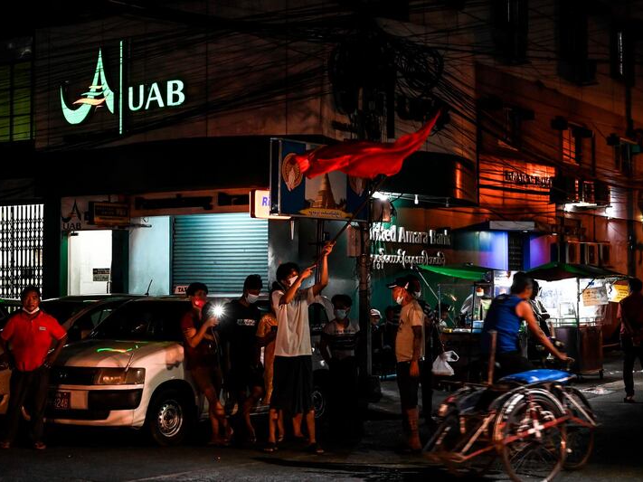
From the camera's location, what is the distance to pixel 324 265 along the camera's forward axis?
10798 millimetres

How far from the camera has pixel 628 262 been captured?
34185 mm

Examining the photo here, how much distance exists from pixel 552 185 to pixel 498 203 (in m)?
2.73

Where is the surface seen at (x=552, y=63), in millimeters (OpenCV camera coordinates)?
(6853, -5268, 29196)

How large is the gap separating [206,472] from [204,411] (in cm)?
213

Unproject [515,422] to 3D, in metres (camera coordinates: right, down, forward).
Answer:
(1.74, 1.63, 8.80)

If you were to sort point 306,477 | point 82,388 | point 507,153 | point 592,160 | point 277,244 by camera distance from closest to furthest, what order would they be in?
point 306,477 < point 82,388 < point 277,244 < point 507,153 < point 592,160

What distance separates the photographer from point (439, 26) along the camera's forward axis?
23554 millimetres

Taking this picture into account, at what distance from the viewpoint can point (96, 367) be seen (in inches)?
435

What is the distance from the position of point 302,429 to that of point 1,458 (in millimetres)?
3721

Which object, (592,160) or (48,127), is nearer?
(48,127)

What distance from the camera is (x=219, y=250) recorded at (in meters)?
21.1

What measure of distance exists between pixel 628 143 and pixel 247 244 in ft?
59.2

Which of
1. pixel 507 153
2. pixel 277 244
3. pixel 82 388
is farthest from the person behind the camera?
pixel 507 153

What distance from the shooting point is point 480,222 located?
25.6m

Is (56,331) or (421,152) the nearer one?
(56,331)

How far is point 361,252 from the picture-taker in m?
16.3

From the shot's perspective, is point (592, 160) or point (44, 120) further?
point (592, 160)

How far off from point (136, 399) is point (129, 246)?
1141 cm

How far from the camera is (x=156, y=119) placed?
20.6m

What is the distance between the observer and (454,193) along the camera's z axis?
21833 mm

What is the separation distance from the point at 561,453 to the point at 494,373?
997mm

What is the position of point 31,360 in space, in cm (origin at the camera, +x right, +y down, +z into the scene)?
(-325, 134, 1109)
